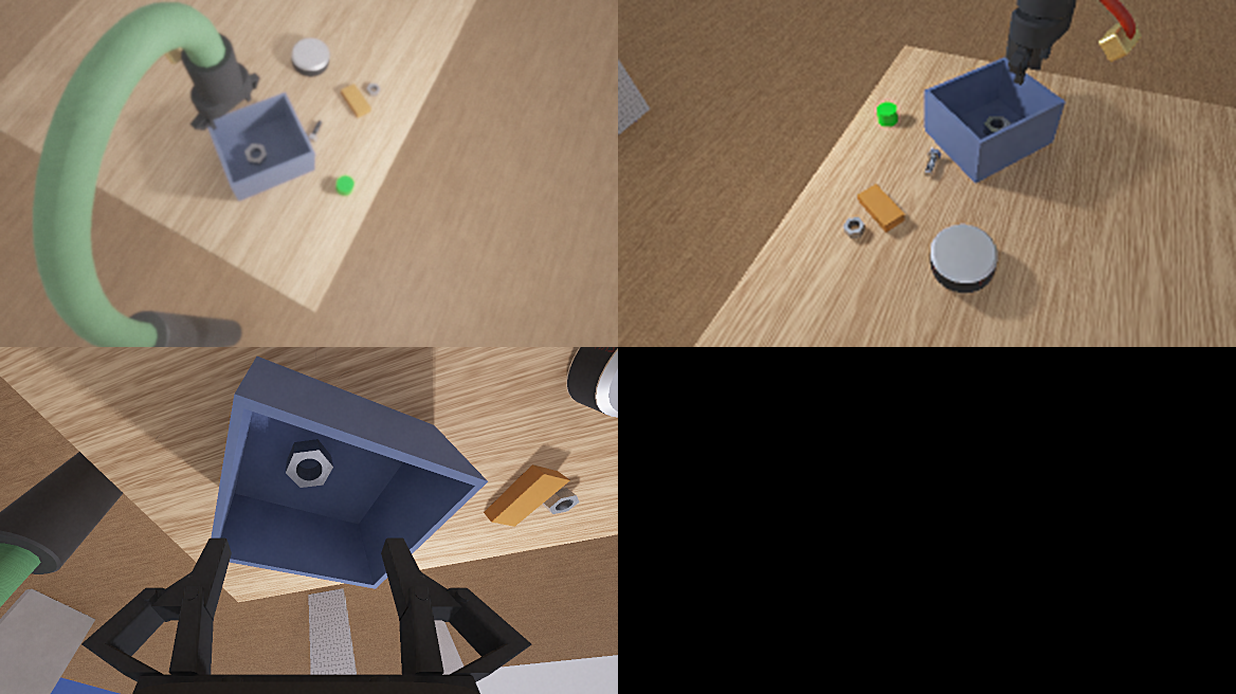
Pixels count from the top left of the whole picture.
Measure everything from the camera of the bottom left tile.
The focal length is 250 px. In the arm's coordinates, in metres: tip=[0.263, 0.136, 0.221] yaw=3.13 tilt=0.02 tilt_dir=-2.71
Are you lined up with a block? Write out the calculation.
Block: pixel (525, 495)
Spot straight below the gripper: (303, 421)
Offset right in the image ≈ 0.236 m
Offset up in the image ≈ -0.077 m
Image right, in the arm's axes = (cos(yaw), sin(yaw)) = (cos(3.13), sin(3.13)) = (-1.000, 0.012)
Image up, in the arm's axes = (-sin(yaw), cos(yaw)) = (-0.012, -1.000)
Move = offset right · image right + offset up · image up = 0.236 · (-1.000, 0.012) + (-0.077) · (-0.012, -1.000) = (-0.235, 0.080) m
New position = tip + move = (0.263, 0.136) + (-0.235, 0.080) = (0.028, 0.216) m
Distance to move = √((-0.235)² + 0.080²) = 0.248 m
Lined up (within 0.02 m)? 0.248 ≥ 0.02, so no
